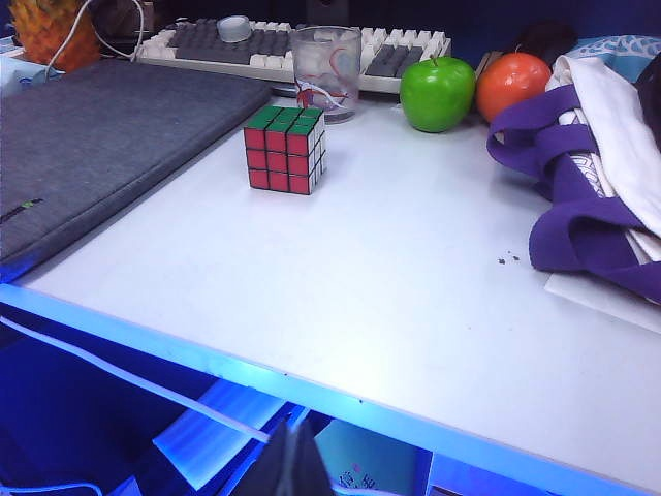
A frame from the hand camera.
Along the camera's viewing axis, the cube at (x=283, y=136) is fifteen inches out.
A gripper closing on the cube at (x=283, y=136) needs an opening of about three inches.
